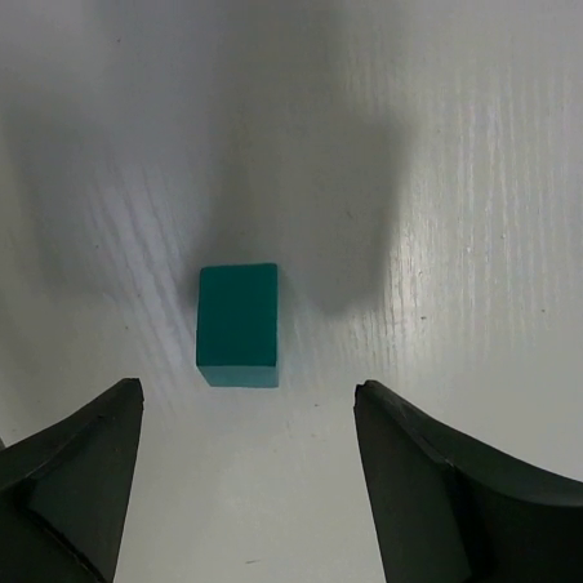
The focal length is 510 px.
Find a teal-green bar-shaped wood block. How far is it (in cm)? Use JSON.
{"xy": [237, 316], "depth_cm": 16.1}
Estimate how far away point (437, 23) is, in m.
0.13
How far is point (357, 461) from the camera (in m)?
0.20
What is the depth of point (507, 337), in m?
0.17
